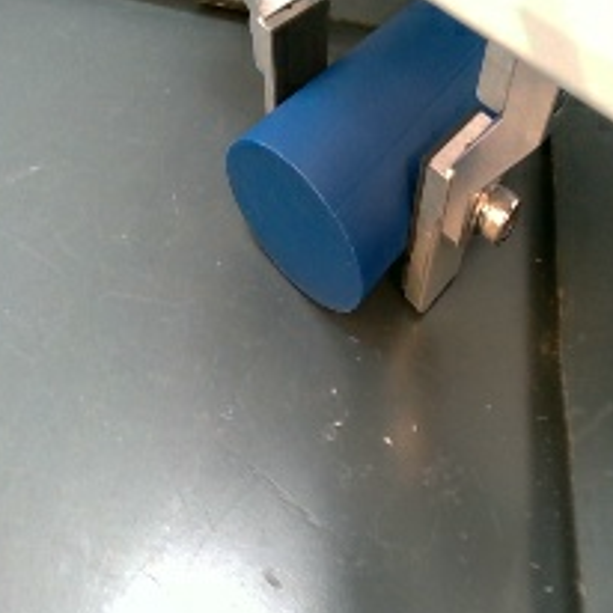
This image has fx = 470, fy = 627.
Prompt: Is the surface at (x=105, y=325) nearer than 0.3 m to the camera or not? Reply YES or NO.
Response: YES

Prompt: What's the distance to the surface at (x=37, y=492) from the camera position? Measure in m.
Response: 0.113 m

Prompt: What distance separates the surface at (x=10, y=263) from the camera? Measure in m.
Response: 0.145 m

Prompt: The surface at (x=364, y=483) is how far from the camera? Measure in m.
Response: 0.113 m

